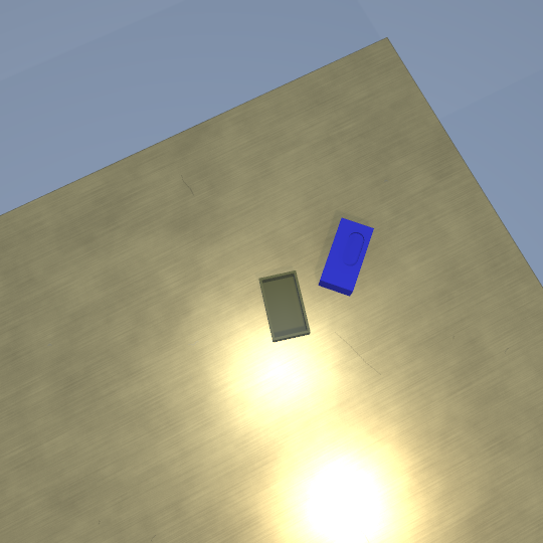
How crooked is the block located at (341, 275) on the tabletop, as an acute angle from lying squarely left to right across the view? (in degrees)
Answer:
70
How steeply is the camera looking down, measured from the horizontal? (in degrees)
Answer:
77
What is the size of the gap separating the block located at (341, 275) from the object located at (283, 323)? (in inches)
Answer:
0.8
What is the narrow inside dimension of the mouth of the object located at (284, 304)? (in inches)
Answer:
1.3
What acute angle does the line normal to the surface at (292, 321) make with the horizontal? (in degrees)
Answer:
90
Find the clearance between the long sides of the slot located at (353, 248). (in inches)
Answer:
0.6
